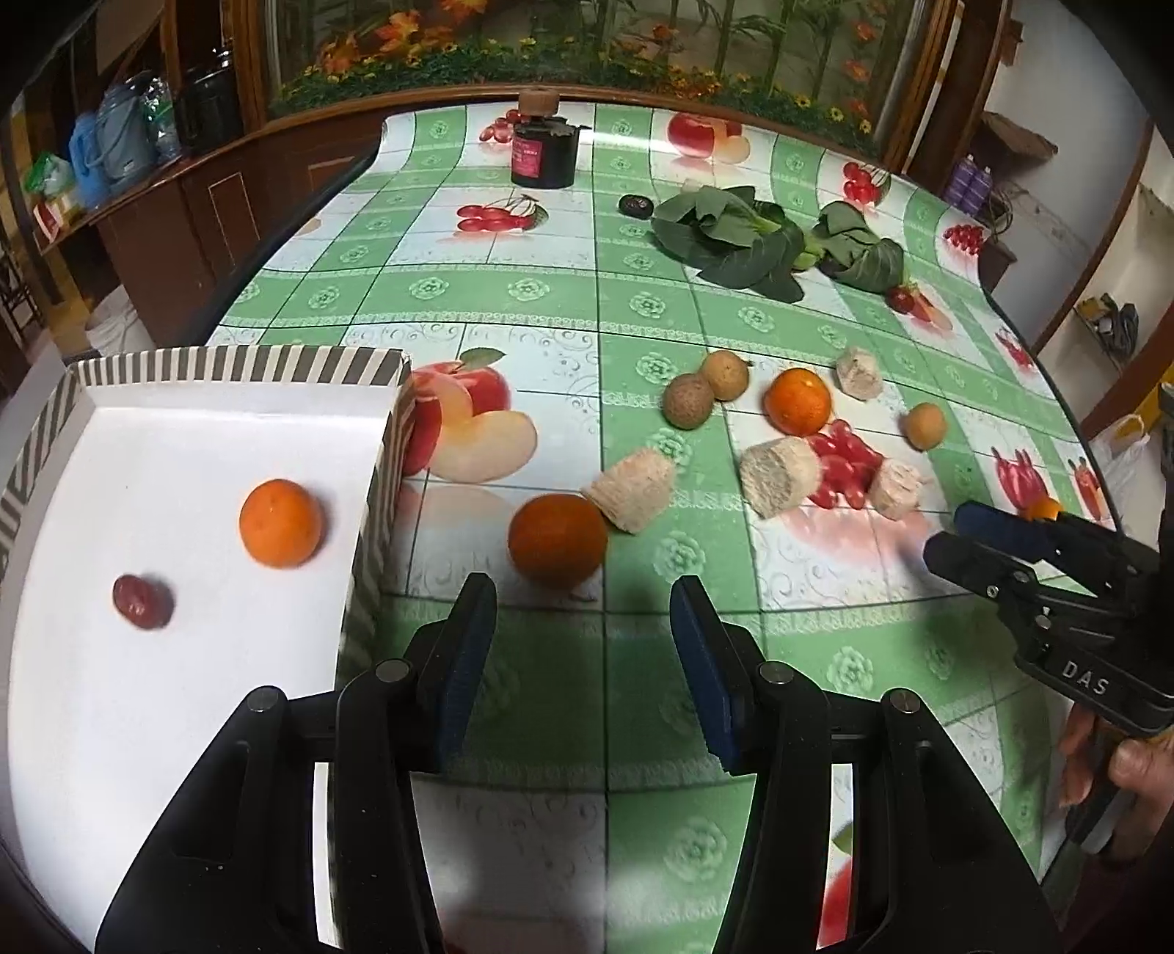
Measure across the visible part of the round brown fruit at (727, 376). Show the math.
Actual size ~ 2.4 cm
Edge pixels: (712, 352), (740, 396)
Size in the image = sqrt((740 - 712)**2 + (396 - 352)**2) = 52 px
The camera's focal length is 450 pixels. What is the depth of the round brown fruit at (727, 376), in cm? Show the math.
Depth = focal length * actual size / size in the image = 450 * 2.4 / 52 = 20.8 cm
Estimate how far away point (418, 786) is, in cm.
10.8
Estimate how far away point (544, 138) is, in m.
0.29
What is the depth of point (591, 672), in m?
0.14
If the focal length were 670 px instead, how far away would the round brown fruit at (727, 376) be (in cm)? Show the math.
Depth = focal length * actual size / size in the image = 670 * 2.4 / 52 = 30.9 cm
